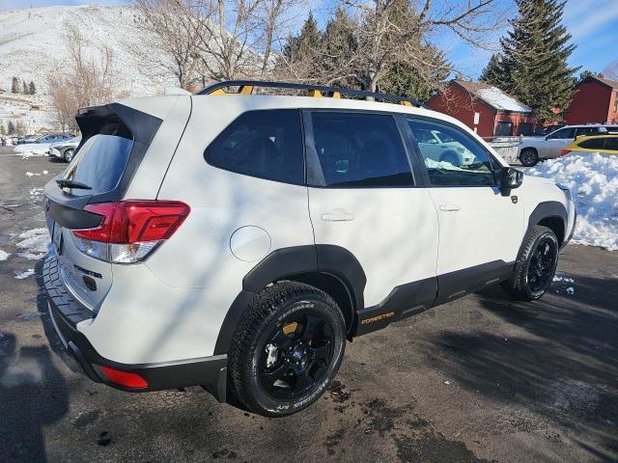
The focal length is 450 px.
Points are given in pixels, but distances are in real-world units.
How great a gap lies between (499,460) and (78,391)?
259 centimetres

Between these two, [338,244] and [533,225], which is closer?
[338,244]

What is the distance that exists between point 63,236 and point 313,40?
18.4 meters

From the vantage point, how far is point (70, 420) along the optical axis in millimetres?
2686

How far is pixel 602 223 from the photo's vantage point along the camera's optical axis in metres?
7.82

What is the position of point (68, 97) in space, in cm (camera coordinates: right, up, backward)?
(-2913, 1617, -5481)

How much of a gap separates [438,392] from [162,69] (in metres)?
18.9

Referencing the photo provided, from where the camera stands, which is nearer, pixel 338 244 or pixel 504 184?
pixel 338 244

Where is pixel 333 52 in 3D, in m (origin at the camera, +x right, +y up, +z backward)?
(0.82, 5.94, -15.02)

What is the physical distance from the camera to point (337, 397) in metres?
2.98

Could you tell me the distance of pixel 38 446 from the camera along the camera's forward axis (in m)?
2.45

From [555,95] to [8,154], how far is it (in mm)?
47197

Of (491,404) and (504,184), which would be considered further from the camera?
(504,184)

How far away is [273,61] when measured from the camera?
590 inches

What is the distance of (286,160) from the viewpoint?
2.65 m

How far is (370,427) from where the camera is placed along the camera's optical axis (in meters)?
2.66

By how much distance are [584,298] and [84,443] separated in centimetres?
479

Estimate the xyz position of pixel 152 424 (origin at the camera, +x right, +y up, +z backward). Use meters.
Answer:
(-0.92, -1.13, -2.66)

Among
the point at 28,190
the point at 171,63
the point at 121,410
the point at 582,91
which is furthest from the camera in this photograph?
the point at 582,91

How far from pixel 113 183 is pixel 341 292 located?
148 cm

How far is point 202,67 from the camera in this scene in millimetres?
15492

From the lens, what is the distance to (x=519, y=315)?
4332 mm

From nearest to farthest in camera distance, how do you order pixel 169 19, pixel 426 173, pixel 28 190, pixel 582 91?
1. pixel 426 173
2. pixel 28 190
3. pixel 169 19
4. pixel 582 91
